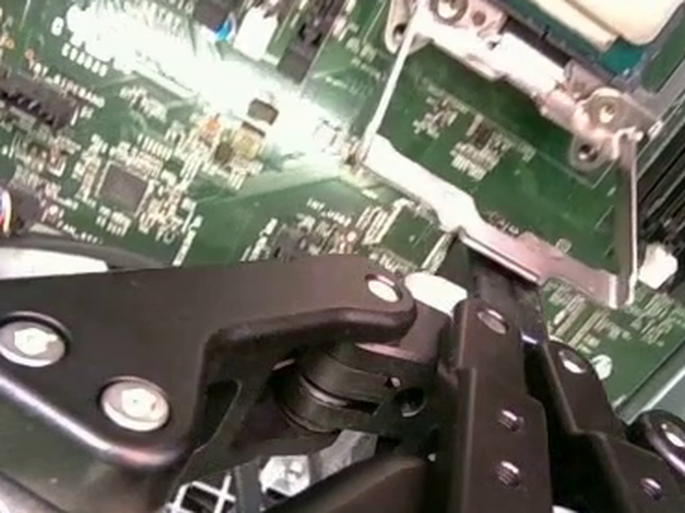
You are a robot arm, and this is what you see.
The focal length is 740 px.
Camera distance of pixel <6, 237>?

About 20.5 centimeters.

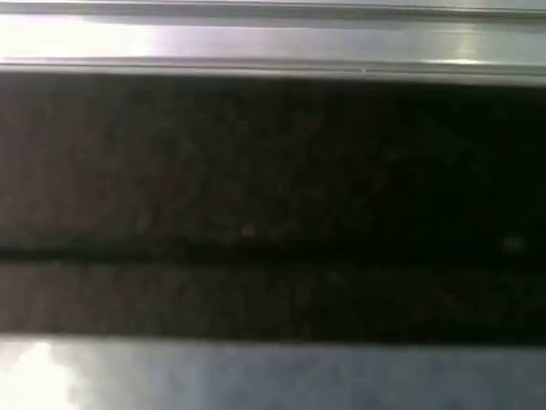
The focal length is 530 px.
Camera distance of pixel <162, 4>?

About 20.1 centimeters.

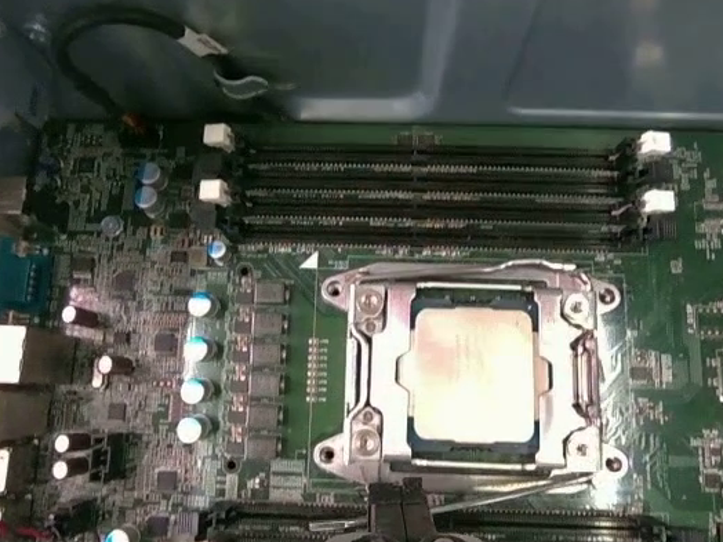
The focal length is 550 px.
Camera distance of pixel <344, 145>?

About 19.9 centimeters.

